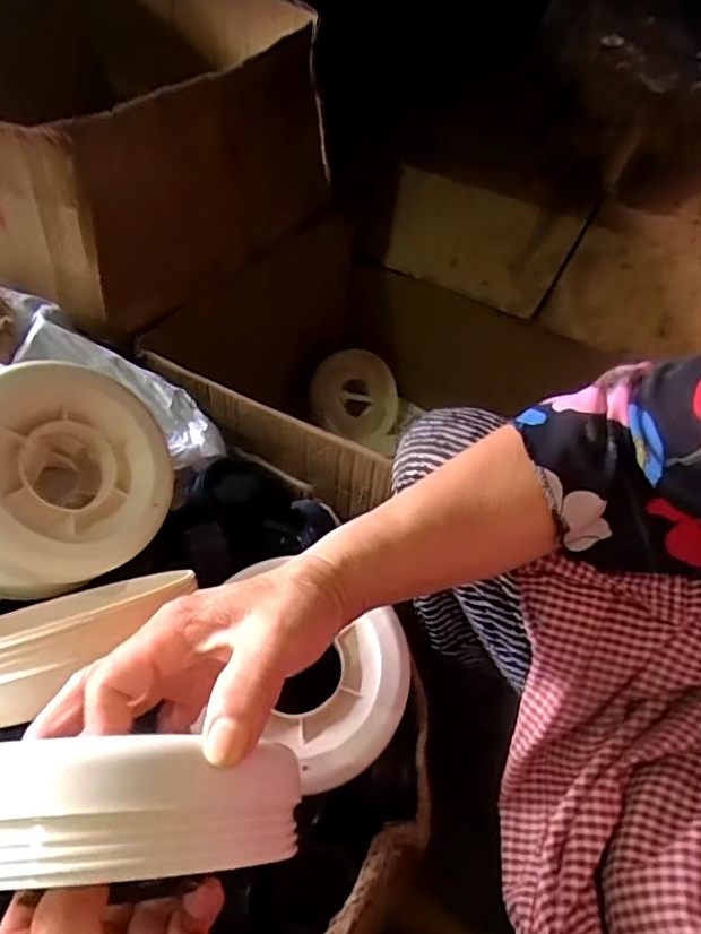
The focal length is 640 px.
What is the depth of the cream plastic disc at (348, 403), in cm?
105.4
